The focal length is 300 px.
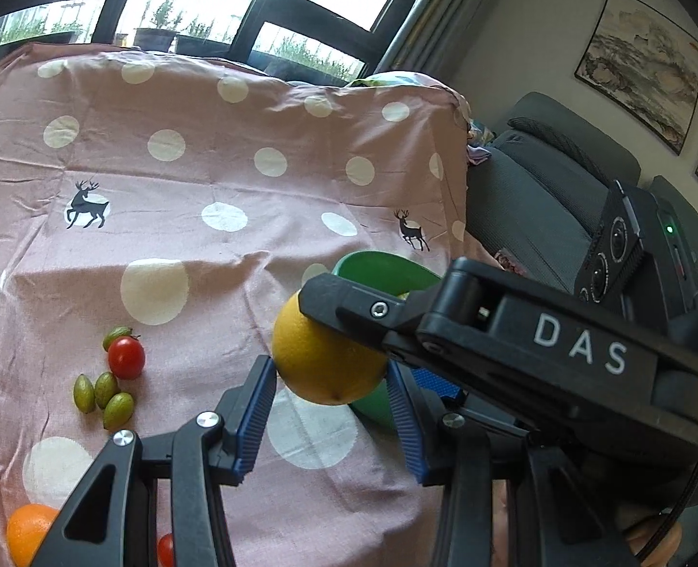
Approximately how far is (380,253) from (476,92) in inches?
51.18

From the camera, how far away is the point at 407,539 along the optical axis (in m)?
0.144

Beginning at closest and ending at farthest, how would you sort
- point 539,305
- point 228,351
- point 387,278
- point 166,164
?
point 539,305 < point 228,351 < point 387,278 < point 166,164

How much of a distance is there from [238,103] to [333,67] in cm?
103.4

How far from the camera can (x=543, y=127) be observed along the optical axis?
77.8 cm

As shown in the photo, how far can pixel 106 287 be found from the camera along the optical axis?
0.640 ft

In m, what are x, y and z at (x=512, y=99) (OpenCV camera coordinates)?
(0.727, -0.805, 0.972)

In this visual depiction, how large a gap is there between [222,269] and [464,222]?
644 mm

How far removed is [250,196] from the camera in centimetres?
44.5

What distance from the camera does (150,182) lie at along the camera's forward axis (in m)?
0.343

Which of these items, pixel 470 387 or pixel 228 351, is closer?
pixel 470 387

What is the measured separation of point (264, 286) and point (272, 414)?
12.3cm

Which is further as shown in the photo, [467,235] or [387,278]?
[467,235]

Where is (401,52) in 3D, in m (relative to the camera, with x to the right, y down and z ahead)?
(0.235, -0.985, 0.970)

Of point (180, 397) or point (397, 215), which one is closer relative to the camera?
point (180, 397)

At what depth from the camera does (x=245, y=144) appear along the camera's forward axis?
48.1cm

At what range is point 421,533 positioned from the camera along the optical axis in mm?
152

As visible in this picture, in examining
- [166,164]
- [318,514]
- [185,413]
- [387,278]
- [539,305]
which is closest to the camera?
[539,305]

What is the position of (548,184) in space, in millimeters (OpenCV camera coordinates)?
(648, -322, 763)

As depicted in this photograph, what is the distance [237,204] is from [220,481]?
41.4 cm

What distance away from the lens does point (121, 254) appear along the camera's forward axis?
0.749 feet

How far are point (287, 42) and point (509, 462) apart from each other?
1454 millimetres

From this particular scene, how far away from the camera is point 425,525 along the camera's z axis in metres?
0.156
